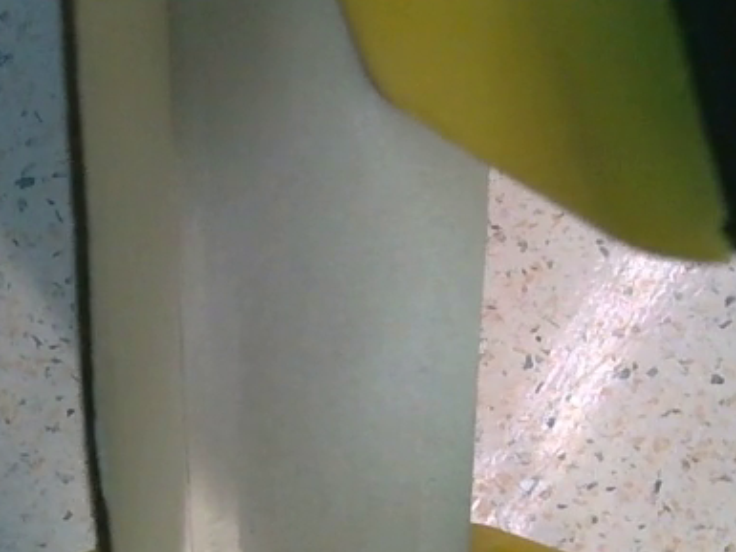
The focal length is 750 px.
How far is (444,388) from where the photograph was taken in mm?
71

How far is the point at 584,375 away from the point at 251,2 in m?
0.164

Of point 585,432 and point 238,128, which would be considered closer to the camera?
point 238,128

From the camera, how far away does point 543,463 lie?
0.206m

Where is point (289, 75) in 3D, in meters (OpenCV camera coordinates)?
(-0.007, -0.017, 0.062)

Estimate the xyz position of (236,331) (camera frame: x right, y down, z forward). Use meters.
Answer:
(-0.012, 0.005, 0.067)

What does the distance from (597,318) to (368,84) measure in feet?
0.499

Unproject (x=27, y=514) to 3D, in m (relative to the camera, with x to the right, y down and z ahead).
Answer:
(-0.097, 0.068, 0.204)

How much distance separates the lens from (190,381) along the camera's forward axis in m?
0.068

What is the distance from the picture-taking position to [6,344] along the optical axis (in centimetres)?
19.6

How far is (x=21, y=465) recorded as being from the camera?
0.662 feet

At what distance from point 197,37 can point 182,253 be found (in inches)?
0.72

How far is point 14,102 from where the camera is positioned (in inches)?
7.33

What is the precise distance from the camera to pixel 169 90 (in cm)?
6.1

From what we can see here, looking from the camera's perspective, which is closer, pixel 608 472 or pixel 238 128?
pixel 238 128

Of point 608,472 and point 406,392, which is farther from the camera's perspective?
point 608,472

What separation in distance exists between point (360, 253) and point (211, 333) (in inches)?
0.61

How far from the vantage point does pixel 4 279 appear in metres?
0.193

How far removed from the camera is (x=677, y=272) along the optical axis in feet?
0.652

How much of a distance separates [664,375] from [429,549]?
147mm
